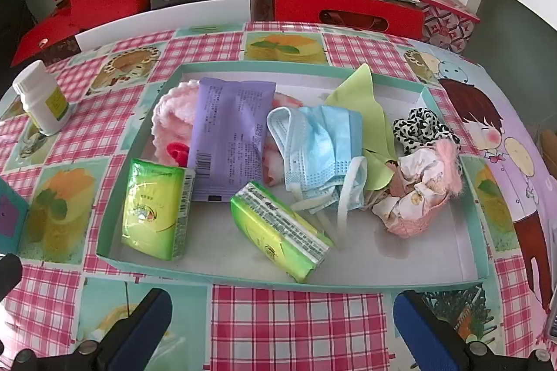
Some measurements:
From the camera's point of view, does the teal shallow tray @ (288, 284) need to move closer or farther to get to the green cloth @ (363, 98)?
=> Farther.
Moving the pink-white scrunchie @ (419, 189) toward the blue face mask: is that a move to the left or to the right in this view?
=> Left.
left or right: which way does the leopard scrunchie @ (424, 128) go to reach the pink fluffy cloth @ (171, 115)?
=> Left.
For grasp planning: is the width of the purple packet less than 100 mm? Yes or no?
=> Yes.
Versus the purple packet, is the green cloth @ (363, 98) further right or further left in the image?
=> Right.
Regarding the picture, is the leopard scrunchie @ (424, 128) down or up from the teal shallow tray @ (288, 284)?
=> Up.
